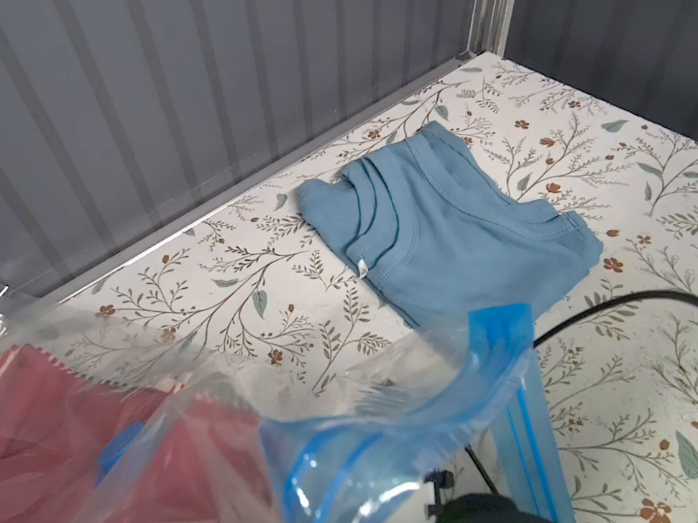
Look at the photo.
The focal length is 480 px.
Q1. Please tell me the depth of the spot at pixel (x=558, y=372) as seen from the camera. I need it in cm. No need to be exact.
A1. 40 cm

Q2. Is the spot at pixel (x=677, y=436) less than 90 cm from the camera? True or false?
A2. true

Q3. What's the z-distance of the spot at pixel (x=645, y=322) from the camera (cm)? No need to be exact.
A3. 42 cm

Q4. the camera and the spot at pixel (x=203, y=206) more than 43 cm apart? True or false?
A4. true

Q5. What is the distance between the camera and the spot at pixel (x=85, y=400) (cm)? No need to be exact.
A5. 36 cm

Q6. Please determine how far apart the spot at pixel (x=645, y=322) and the spot at pixel (x=558, y=372) are. I need it in cm. No need to be exact.
A6. 9 cm

Q7. Work out how far the spot at pixel (x=11, y=497) is from the camera's viewpoint. I need it in cm. No need to be exact.
A7. 30 cm

